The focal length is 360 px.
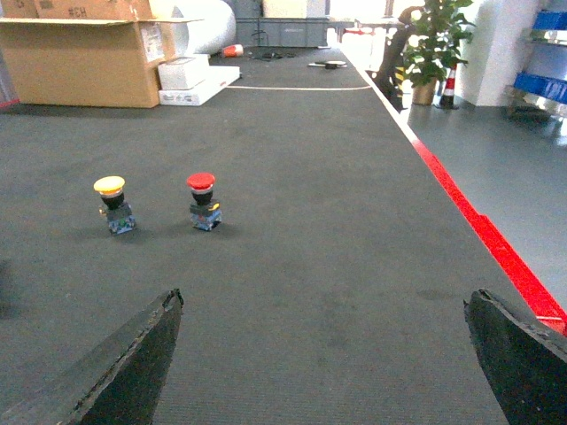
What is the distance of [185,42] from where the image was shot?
1.674 metres

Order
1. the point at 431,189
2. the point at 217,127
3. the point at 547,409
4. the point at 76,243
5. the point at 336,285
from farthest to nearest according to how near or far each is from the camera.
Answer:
1. the point at 217,127
2. the point at 431,189
3. the point at 76,243
4. the point at 336,285
5. the point at 547,409

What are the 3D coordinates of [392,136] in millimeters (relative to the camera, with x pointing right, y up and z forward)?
(270, 221, 941)

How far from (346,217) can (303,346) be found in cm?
27.0

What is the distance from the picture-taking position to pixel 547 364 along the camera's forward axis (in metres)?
0.074

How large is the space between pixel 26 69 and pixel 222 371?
1260 mm

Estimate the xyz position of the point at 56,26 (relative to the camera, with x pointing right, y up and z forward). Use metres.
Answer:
(-0.672, 0.561, 1.022)

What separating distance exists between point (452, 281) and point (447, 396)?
0.166 m

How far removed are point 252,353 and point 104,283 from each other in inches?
8.32

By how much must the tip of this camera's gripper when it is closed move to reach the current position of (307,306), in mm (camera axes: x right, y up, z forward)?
(11, -74, 298)

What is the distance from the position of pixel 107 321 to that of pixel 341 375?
25.0 cm

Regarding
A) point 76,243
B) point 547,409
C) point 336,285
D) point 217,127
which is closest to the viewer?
point 547,409

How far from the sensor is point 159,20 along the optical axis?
1.070 metres

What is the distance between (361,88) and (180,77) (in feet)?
2.358

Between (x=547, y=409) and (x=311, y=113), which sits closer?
(x=547, y=409)

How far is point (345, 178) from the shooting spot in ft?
2.344

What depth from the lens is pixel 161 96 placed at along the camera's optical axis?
1177mm

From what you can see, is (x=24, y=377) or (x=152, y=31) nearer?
(x=24, y=377)

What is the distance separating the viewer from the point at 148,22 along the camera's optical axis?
108.6 centimetres

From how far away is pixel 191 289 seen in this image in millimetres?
422

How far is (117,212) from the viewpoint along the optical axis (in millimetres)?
502

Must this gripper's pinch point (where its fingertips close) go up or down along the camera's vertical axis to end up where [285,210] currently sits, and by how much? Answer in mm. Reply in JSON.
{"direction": "up", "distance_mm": 39}

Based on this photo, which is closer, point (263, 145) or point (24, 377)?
point (24, 377)

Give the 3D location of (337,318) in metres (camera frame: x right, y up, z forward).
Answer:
(0.052, -0.106, 0.385)

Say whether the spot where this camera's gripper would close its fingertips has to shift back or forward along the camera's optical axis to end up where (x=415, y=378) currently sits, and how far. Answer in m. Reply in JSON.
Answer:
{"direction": "forward", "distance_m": 0.224}

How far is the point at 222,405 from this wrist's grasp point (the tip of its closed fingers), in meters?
0.251

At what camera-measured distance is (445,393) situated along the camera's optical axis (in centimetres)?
31.3
